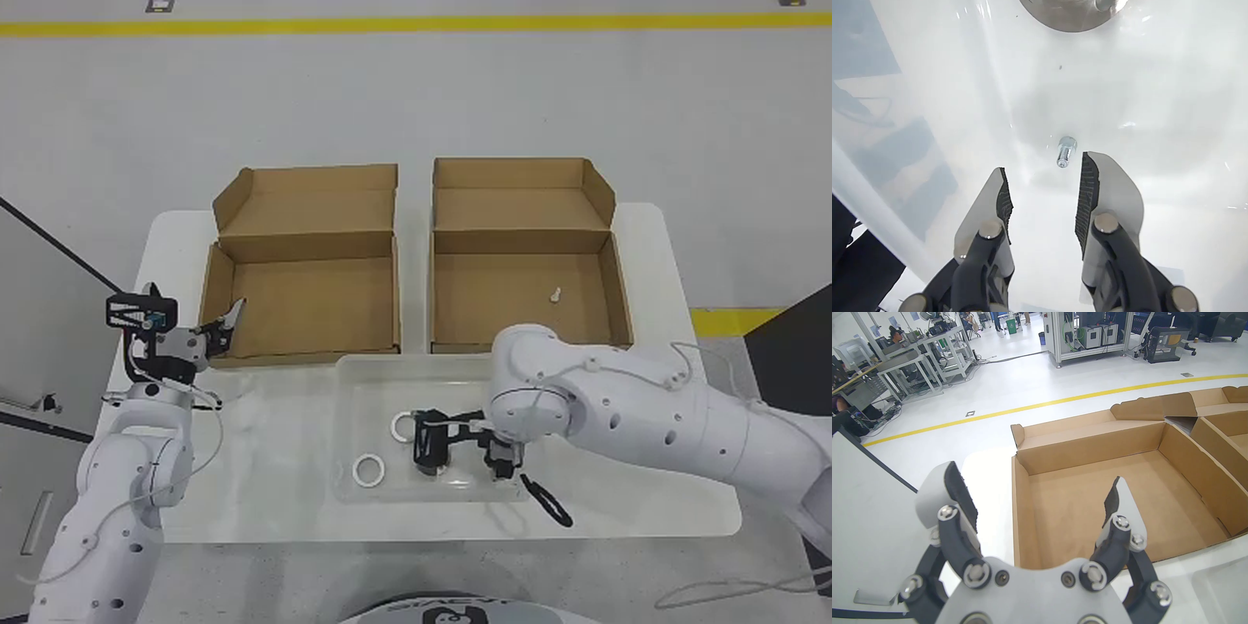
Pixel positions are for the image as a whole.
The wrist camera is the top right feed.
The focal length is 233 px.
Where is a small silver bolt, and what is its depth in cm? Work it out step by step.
Pixel: (1067, 151)
Edges: (1060, 167), (1070, 137)
Apparent span = √((1070 - 1060)² + (167 - 137)²) = 32 px
Physical span ≈ 2.2 cm
Distance from the camera = focal length × physical span / apparent span = 233 × 2.2 / 32 = 16.0 cm
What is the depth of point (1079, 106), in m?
0.141
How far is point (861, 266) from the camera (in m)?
0.703
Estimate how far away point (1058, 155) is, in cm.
17.1
